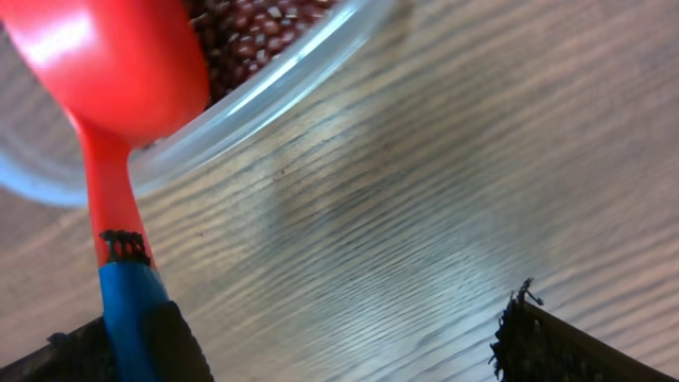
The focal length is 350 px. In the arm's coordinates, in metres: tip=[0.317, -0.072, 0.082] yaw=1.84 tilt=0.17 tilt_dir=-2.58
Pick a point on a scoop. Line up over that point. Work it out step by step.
Scoop: at (109, 51)
Spot straight below the gripper: (345, 209)
Error right in the picture: about -0.079 m
Error up in the picture: about 0.073 m
Picture right, in the arm's axes = (cos(yaw), sin(yaw)) = (cos(1.84), sin(1.84)) = (-0.266, 0.964)
Picture up, in the arm's axes = (-sin(yaw), cos(yaw)) = (-0.964, -0.266)
Move = error right * picture right + error up * picture up = -0.079 * (-0.266, 0.964) + 0.073 * (-0.964, -0.266) = (-0.049, -0.096) m
New position = tip + move = (0.317, -0.072) + (-0.049, -0.096) = (0.268, -0.168) m
Length of the move = sqrt((-0.049)^2 + (-0.096)^2) = 0.108 m
Already lined up (within 0.02 m)? 0.108 >= 0.02, so no
